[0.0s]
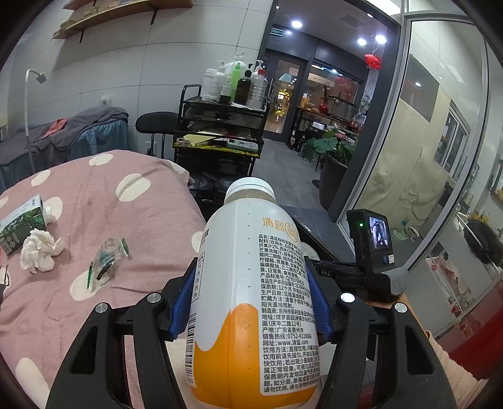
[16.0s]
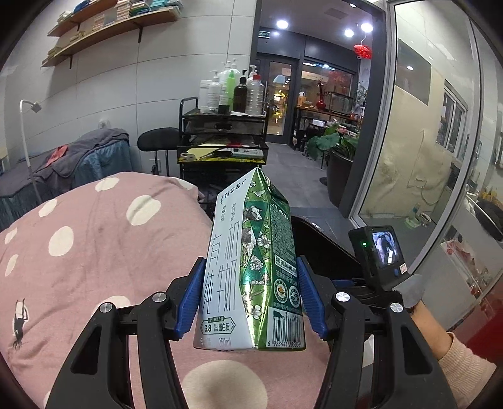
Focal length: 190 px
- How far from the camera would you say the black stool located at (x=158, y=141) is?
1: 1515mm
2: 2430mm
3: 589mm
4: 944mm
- 4
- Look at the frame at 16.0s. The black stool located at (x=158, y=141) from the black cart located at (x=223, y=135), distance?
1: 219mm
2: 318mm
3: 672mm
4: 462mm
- 4
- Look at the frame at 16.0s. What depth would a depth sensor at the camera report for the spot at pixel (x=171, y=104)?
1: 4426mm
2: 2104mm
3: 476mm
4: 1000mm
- 4
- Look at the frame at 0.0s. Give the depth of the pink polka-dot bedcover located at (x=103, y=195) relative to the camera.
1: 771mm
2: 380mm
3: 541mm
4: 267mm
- 4
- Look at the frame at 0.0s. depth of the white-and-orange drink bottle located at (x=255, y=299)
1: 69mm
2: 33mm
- 1
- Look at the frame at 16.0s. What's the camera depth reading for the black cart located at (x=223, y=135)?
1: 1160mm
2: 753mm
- 2
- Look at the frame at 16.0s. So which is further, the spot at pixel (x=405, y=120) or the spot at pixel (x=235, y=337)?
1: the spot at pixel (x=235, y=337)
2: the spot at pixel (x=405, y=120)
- 2
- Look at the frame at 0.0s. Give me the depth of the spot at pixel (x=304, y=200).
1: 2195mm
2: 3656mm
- 1
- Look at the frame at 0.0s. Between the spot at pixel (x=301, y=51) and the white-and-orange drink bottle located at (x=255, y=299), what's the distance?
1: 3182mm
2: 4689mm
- 2
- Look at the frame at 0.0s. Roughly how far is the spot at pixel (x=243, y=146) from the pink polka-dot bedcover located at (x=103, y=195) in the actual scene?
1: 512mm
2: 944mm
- 1
